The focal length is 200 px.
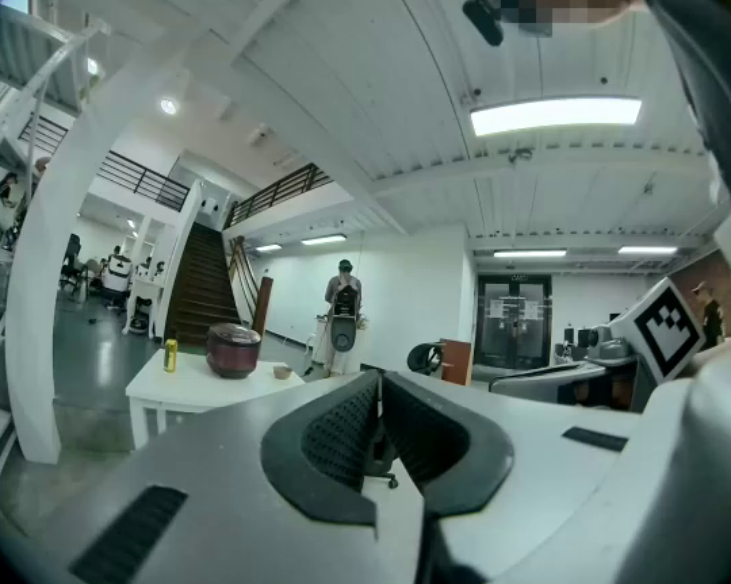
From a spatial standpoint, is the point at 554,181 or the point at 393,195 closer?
the point at 554,181

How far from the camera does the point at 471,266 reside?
12.294ft

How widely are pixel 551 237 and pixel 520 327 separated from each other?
246.7cm

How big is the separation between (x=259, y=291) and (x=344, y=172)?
242.5 cm

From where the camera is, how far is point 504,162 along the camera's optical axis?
147.7 cm

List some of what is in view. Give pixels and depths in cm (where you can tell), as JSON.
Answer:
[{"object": "rice cooker", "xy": [233, 349], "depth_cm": 82.4}, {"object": "person", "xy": [347, 280]}]

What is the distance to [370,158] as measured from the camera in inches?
78.51

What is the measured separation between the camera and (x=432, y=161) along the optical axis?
73.01 inches

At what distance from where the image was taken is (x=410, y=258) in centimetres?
332.4

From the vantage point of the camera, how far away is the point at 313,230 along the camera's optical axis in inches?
171.92

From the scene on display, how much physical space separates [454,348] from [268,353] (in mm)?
2968

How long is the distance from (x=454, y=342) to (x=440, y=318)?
16.07 inches

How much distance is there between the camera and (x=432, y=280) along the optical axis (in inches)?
120.40

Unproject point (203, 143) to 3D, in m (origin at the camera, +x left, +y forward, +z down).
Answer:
(5.338, 4.631, -4.659)

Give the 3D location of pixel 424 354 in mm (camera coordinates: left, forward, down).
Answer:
(-292, 983, 319)

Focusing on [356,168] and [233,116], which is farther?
[233,116]

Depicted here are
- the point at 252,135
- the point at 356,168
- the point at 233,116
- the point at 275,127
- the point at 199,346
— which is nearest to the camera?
the point at 275,127

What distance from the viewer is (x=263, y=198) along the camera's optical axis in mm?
4706
